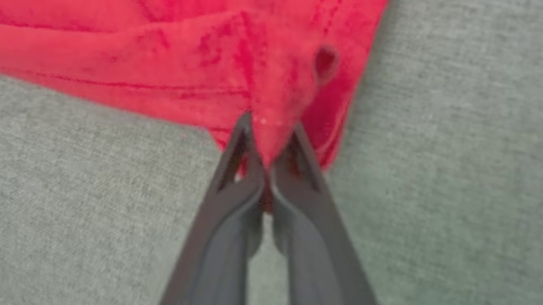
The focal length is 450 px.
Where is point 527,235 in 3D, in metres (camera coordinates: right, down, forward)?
(0.063, 0.020, 0.112)

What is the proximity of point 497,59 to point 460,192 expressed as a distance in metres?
0.04

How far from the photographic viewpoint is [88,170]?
0.14 meters

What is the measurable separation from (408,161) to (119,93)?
0.280 ft

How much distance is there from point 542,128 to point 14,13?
16.4 cm

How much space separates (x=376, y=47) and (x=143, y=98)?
69mm

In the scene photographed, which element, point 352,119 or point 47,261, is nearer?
point 352,119

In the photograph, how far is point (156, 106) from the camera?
128 mm

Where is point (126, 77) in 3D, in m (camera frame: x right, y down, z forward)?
(-0.042, -0.022, 0.126)

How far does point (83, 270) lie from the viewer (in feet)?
0.47

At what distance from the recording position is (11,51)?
0.448ft

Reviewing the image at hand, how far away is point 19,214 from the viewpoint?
0.15 meters

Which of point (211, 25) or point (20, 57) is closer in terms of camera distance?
point (211, 25)

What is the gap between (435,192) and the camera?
117 millimetres

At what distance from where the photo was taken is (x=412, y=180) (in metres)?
0.12

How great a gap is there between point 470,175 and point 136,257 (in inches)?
3.86

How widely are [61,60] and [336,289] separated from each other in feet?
0.36

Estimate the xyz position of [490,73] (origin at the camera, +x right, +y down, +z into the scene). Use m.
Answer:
(0.058, -0.021, 0.116)

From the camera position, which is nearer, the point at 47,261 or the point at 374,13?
the point at 374,13

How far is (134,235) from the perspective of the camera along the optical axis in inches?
5.38

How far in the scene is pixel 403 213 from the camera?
0.386 ft
